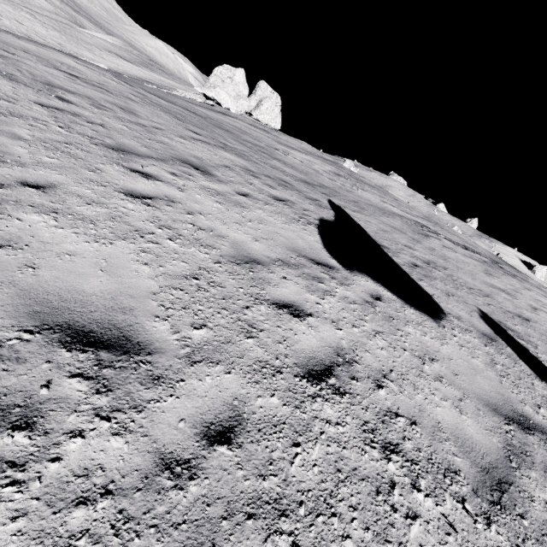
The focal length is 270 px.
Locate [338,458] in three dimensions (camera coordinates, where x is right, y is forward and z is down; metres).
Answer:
(0.59, 2.47, 1.67)

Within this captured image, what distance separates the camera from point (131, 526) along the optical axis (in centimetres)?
162

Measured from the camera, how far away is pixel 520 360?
5984 mm

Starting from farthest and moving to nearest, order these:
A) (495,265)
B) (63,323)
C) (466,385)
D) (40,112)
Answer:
(495,265)
(40,112)
(466,385)
(63,323)

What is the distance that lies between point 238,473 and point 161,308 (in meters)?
1.76

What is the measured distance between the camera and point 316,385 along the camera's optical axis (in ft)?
10.0

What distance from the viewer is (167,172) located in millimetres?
6160

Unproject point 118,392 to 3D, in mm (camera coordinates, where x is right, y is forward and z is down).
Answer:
(-1223, 2156, 940)

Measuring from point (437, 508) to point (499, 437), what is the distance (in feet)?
6.28

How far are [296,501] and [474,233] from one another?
87230mm

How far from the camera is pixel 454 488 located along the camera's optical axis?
2.72m

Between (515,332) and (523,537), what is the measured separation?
251 inches

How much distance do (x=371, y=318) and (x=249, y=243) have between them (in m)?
2.55

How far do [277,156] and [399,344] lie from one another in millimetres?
12467

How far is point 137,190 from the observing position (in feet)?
16.1

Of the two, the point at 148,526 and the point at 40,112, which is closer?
the point at 148,526

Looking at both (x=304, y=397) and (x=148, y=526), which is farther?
(x=304, y=397)

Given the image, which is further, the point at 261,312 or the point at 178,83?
the point at 178,83

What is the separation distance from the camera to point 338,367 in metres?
3.42

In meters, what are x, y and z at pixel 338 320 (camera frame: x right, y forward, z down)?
(1.02, 4.26, 0.74)

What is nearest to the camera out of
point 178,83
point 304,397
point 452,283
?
point 304,397

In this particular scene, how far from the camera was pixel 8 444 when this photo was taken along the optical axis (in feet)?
5.51

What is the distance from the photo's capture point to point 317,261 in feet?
18.7
